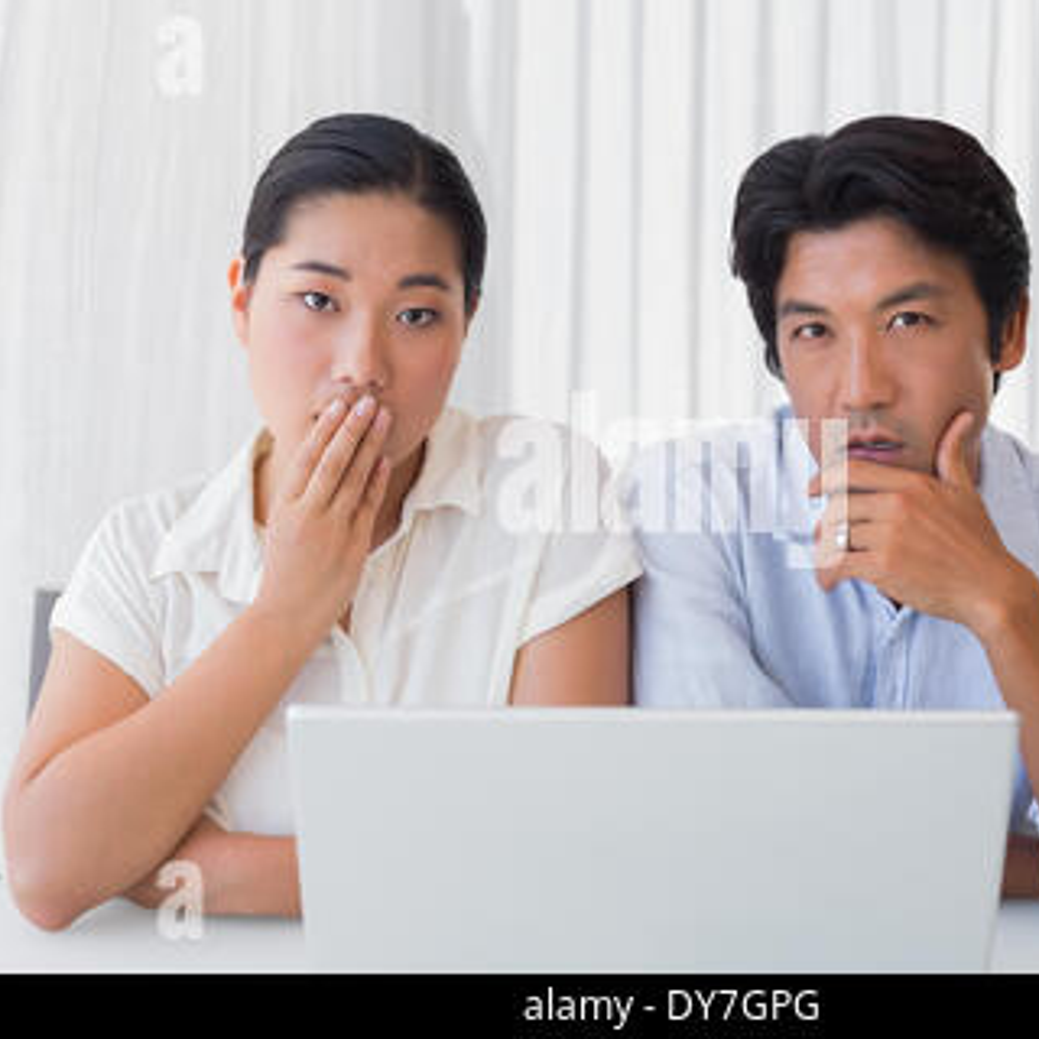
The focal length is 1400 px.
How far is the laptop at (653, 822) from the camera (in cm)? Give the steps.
Edges: (297, 840), (1006, 845)
Actual size ≈ 38.3 cm
Apparent size = sqrt((1006 - 297)^2 + (845 - 840)^2) = 709 px
Depth = focal length * actual size / apparent size = 1400 * 38.3 / 709 = 75.6 cm
